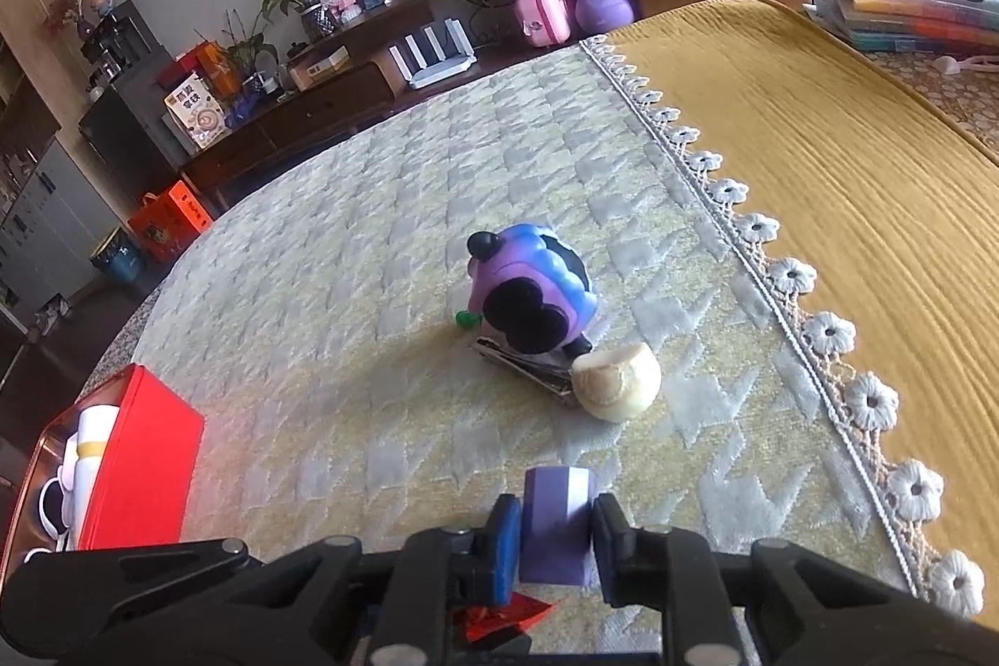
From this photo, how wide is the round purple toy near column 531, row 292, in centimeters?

Looks like 4.4 cm.

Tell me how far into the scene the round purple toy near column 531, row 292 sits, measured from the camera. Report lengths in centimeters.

Its depth is about 18.3 cm.

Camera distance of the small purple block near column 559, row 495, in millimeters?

135 mm, roughly.

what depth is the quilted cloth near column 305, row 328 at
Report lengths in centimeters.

It's about 30.4 cm away.

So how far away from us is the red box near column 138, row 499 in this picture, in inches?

8.5 in or so.

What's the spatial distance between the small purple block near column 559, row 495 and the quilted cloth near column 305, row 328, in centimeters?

Close to 23.9 cm.

